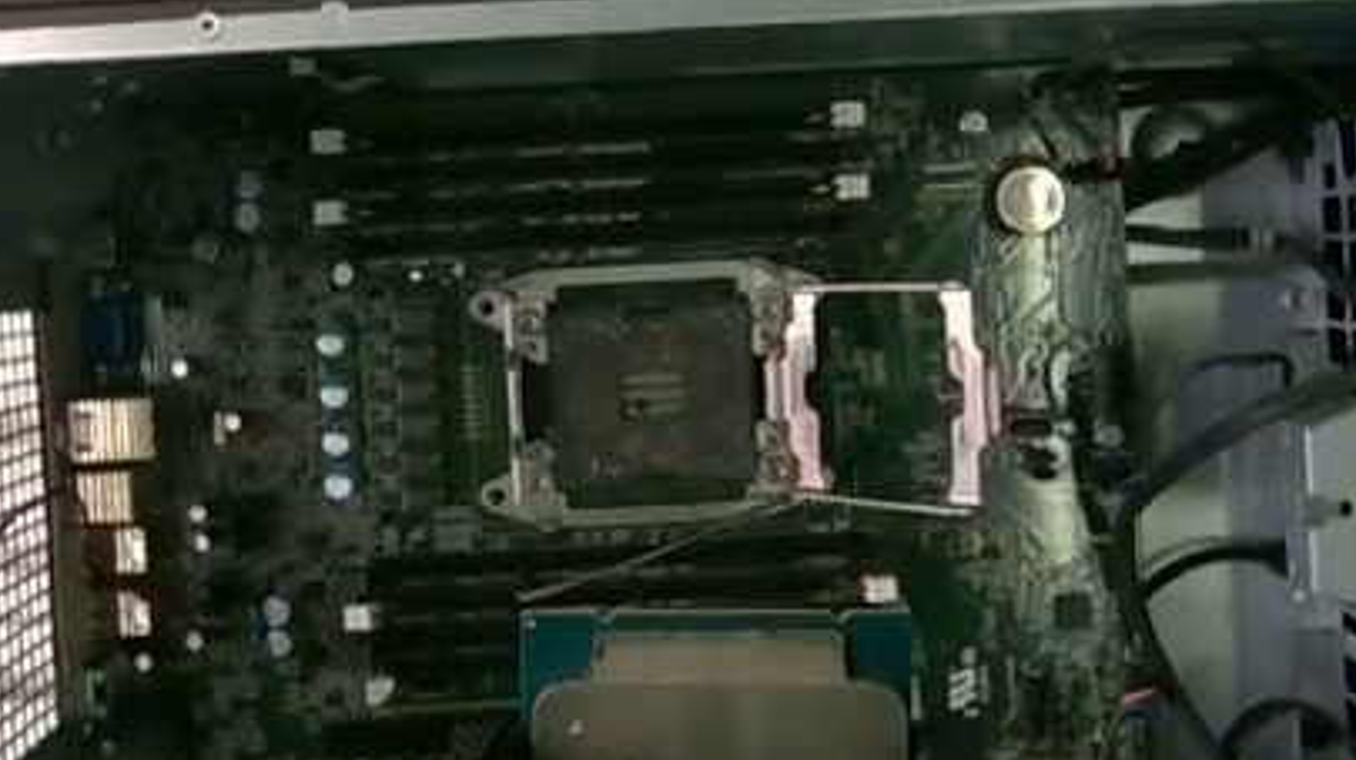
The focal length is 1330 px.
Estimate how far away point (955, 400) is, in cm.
34.9
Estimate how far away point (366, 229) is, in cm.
38.6
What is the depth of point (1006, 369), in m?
0.393
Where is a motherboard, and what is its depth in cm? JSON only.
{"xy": [490, 356], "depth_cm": 38.9}
